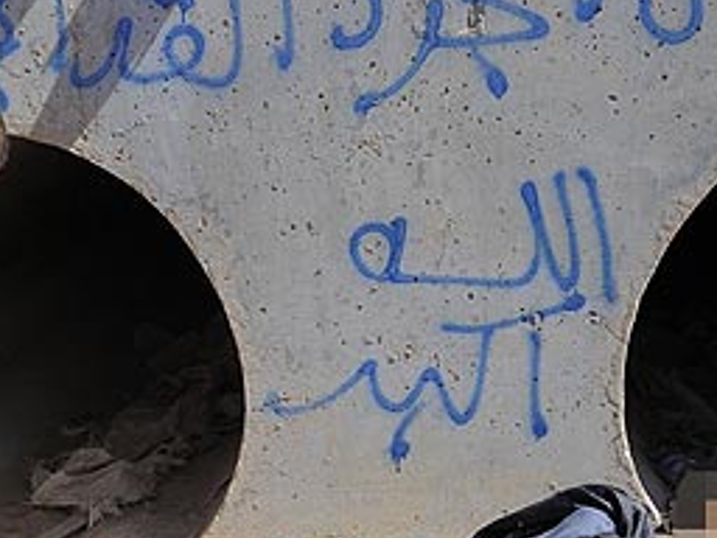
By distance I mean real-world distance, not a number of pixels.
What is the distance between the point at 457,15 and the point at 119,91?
1.00 m

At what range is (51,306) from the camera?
19.6 feet

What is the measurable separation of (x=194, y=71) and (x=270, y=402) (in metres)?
1.02

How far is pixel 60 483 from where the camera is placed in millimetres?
4552

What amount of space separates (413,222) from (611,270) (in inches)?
22.9

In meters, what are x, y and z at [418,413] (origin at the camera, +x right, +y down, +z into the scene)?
(0.18, 0.44, 3.91)

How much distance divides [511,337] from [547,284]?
7.4 inches

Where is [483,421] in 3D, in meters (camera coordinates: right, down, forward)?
(0.37, 0.46, 3.90)

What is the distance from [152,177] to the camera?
3832mm

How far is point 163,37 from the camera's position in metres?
3.76

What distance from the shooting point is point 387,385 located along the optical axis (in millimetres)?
3897

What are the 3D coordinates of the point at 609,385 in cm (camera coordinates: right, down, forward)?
(73, 35, 385)

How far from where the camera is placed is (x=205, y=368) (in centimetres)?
567

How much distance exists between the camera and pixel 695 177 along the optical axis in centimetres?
373

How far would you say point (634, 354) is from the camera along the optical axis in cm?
592

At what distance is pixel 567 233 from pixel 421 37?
69cm

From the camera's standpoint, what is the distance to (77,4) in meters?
3.77
